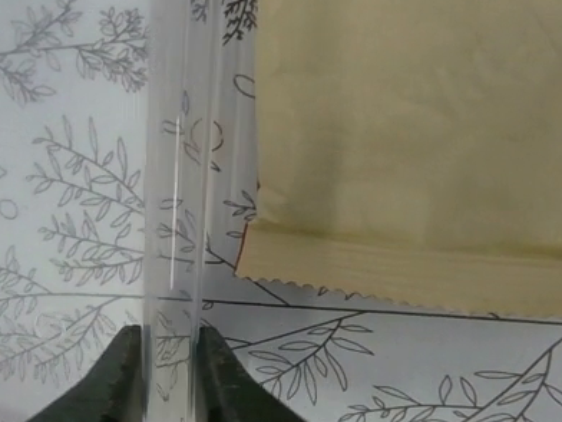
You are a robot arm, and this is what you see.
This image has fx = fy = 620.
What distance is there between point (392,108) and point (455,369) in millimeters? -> 60 mm
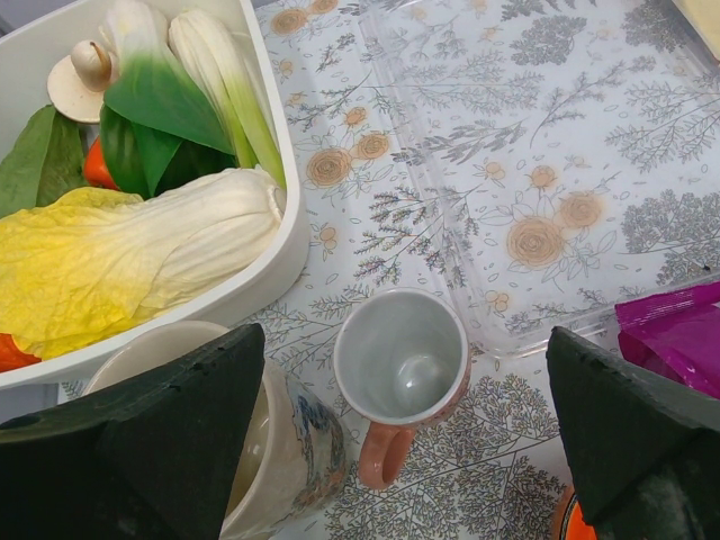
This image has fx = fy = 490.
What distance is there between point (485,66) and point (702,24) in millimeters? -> 171 mm
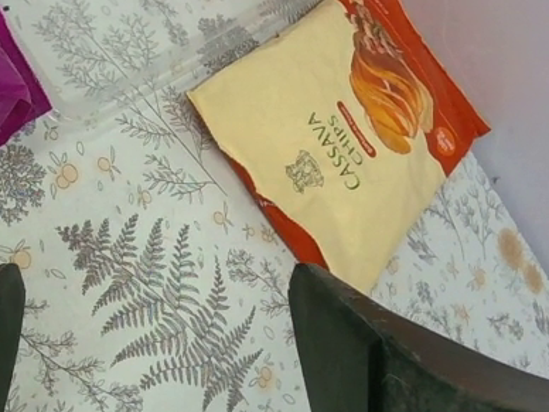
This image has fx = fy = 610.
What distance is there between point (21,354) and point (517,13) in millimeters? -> 479 mm
